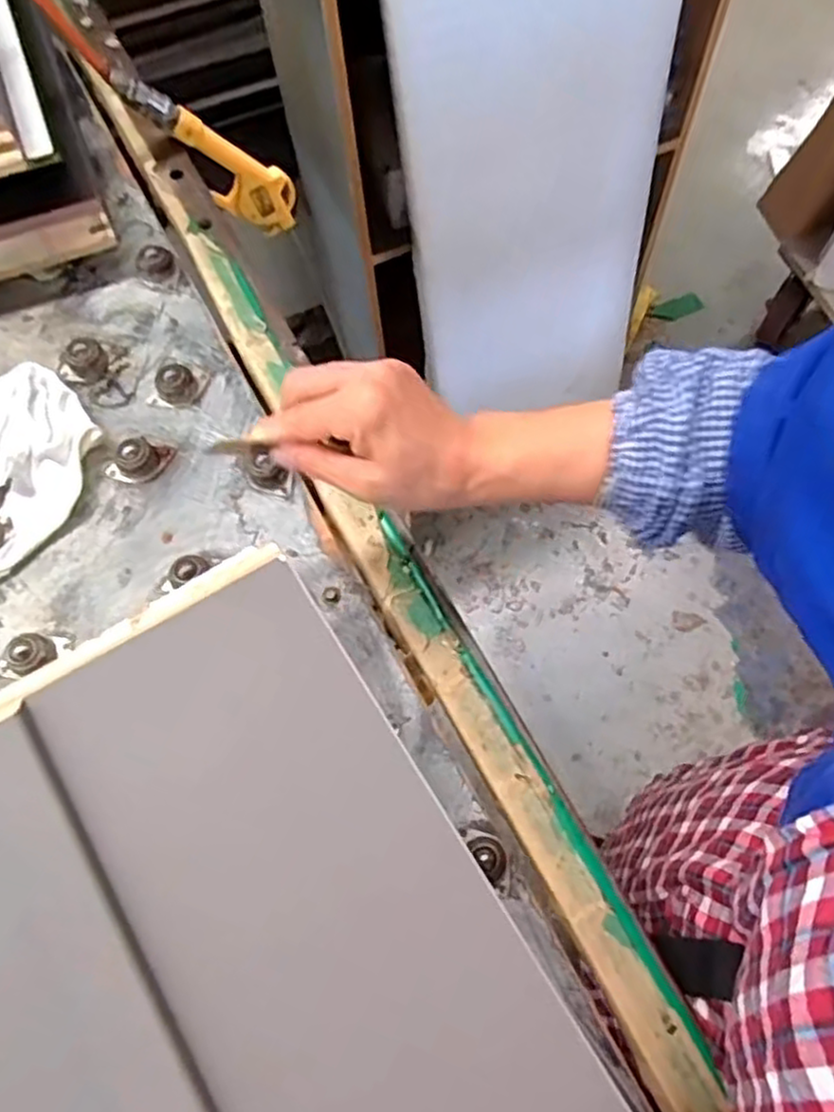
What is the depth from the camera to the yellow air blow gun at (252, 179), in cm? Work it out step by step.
Edge pixels: (171, 135), (295, 215)
True span across the view: about 13.6 cm
Apparent span = sqrt((295 - 171)^2 + (215 - 135)^2) = 148 px
Focal length: about 720 px
Depth = focal length * true span / apparent span = 720 * 13.6 / 148 = 66.2 cm
